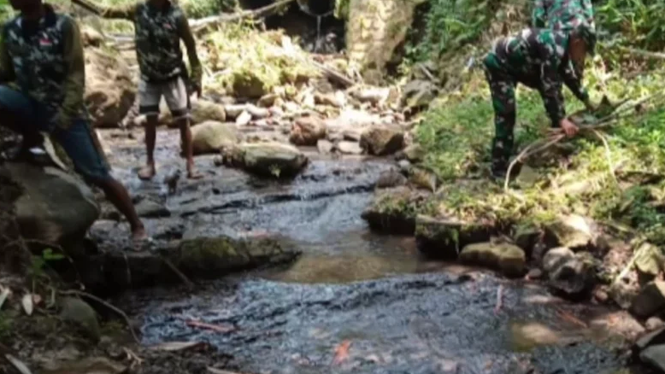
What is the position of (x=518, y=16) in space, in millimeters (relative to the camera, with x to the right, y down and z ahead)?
(2597, -2385, 10670)

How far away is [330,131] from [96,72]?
9.65 feet

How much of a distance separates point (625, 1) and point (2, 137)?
707cm

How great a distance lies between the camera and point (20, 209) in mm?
4625

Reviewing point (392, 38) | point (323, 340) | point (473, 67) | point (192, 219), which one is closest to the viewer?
point (323, 340)

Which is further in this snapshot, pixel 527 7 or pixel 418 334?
pixel 527 7

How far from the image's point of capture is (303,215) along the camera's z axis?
274 inches

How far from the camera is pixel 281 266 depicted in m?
5.80

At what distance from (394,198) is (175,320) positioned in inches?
97.8

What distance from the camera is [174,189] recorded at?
736 centimetres

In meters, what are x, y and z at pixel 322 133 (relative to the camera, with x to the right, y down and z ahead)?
(-0.12, -0.66, 9.70)

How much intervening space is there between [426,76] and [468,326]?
25.1ft

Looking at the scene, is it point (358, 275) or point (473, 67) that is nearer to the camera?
point (358, 275)

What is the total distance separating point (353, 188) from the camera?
763 cm

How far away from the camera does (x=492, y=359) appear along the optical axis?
4312 mm

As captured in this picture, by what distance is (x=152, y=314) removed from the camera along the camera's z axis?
4.94 meters

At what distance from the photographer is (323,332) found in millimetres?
4740

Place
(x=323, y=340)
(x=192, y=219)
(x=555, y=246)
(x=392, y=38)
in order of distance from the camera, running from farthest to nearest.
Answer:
(x=392, y=38)
(x=192, y=219)
(x=555, y=246)
(x=323, y=340)

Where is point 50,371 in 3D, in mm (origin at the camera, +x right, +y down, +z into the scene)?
(-1043, 685, 2971)

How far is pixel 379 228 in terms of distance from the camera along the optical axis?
6.61 m

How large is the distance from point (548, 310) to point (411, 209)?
1.77 metres

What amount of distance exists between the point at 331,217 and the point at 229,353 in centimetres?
265

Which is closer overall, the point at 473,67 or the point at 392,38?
the point at 473,67
